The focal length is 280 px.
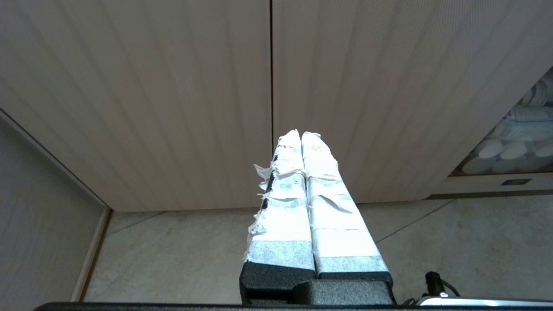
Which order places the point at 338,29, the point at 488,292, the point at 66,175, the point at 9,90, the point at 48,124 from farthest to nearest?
the point at 488,292, the point at 66,175, the point at 48,124, the point at 9,90, the point at 338,29

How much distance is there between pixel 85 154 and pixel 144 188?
0.150m

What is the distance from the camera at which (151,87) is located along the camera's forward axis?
40.8cm

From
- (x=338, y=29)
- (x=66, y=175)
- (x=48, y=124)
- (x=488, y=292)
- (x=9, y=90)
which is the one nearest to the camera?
(x=338, y=29)

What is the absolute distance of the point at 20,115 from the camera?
17.63 inches

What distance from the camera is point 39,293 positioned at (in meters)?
0.565

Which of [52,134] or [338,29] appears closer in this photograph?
[338,29]

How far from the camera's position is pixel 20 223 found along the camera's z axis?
0.528 metres

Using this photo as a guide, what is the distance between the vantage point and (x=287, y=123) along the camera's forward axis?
48.8 centimetres

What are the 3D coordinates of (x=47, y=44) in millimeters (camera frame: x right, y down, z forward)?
(-291, -147, 347)

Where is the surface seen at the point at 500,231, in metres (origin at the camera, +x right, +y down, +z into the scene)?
(0.623, 0.195, 0.782)

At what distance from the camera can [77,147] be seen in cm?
51.6

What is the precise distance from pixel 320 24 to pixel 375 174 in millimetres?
407

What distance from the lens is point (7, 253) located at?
1.648 ft

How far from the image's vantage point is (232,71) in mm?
391

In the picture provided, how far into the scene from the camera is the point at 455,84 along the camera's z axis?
43.8cm

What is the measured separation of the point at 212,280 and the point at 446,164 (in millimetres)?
625

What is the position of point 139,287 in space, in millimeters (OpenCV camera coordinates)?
(-343, 311, 687)

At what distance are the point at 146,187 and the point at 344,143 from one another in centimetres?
45.2

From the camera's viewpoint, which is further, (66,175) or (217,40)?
(66,175)

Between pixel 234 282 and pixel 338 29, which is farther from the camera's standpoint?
pixel 234 282

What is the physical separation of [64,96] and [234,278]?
0.531m

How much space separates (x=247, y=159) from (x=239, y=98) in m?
0.166
